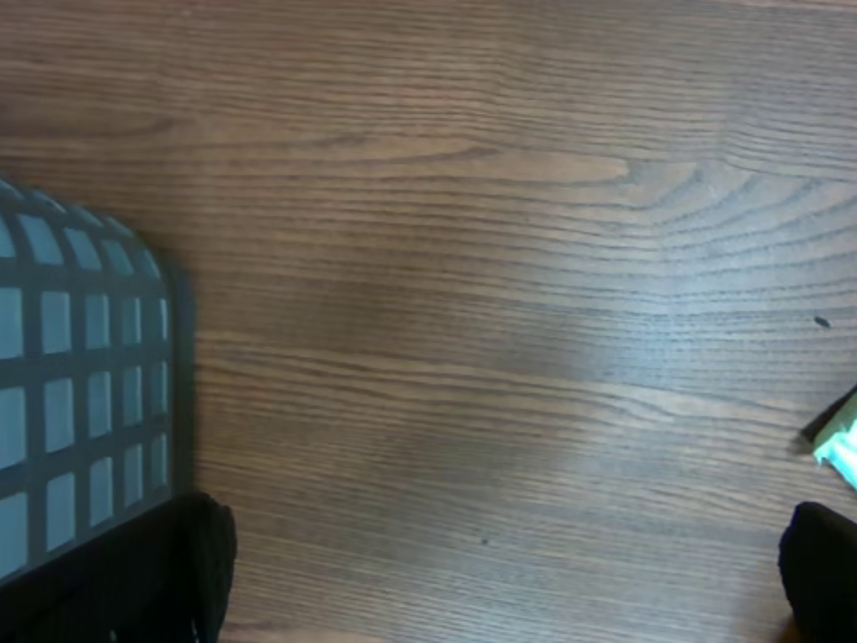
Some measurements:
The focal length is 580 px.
In this photo, is the grey grid basket at (54, 438) on the right or the left side of the gripper?
(A) left (B) right
-> A
moving the gripper 4.2 cm forward: do the fingertips end up past the grey grid basket at (54, 438)?
(A) No (B) Yes
-> A
